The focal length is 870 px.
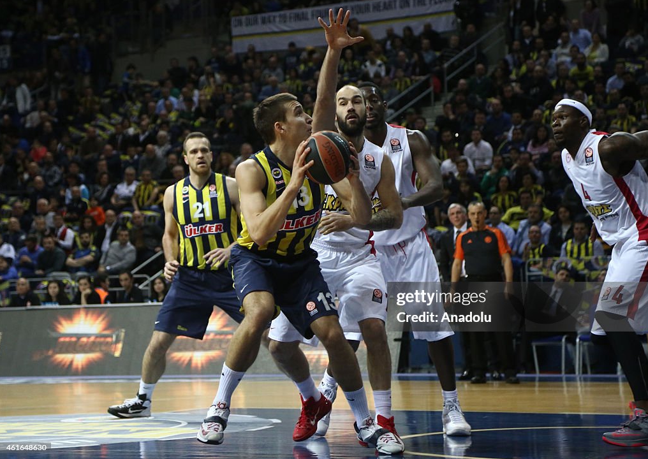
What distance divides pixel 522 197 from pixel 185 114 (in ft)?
29.4

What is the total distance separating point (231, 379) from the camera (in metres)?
4.79

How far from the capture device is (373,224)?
16.6 ft

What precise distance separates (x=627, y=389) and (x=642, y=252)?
393cm

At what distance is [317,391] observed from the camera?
5.44 metres

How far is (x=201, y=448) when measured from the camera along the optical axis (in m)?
4.98

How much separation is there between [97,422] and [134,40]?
1921 centimetres

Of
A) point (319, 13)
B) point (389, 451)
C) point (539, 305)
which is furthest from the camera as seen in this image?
point (319, 13)

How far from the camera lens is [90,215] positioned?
15.9m

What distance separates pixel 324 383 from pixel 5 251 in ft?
38.8

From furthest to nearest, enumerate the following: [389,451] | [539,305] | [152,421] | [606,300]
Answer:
1. [539,305]
2. [152,421]
3. [606,300]
4. [389,451]

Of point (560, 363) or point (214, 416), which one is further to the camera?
point (560, 363)

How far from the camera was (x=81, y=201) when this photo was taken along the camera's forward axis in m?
17.1

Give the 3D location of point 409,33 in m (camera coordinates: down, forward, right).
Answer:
(-4.17, 18.45, 1.82)

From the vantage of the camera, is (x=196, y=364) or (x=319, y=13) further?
(x=319, y=13)

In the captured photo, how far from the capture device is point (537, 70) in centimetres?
1516

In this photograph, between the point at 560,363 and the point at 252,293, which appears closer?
the point at 252,293

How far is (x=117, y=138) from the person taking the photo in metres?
19.3

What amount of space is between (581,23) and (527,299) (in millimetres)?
8274

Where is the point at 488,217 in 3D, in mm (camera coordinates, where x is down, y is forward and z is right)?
(-192, 13424, 2540)

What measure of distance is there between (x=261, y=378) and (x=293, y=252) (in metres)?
7.36

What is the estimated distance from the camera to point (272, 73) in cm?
1962

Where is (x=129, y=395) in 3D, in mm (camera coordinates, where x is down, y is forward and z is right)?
(1770, 9241, -2075)
